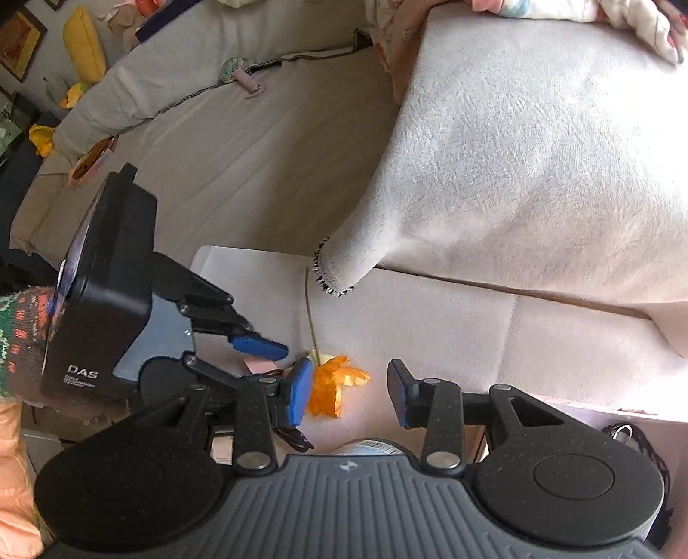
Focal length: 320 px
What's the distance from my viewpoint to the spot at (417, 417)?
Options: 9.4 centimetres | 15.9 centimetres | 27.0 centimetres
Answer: 9.4 centimetres
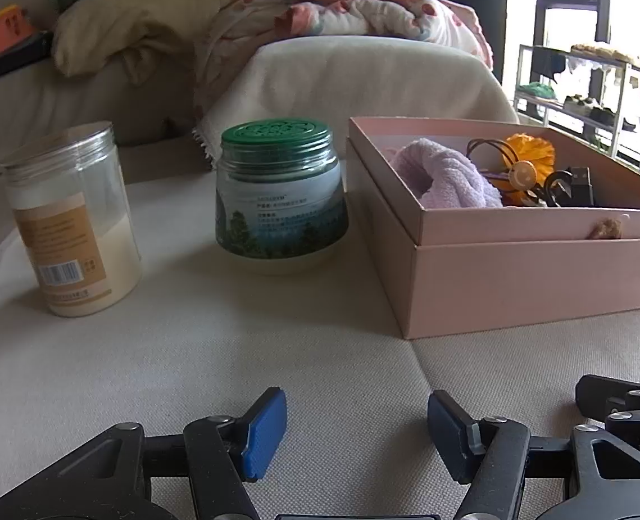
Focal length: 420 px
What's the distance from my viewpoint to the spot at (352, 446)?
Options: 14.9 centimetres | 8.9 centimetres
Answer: 14.9 centimetres
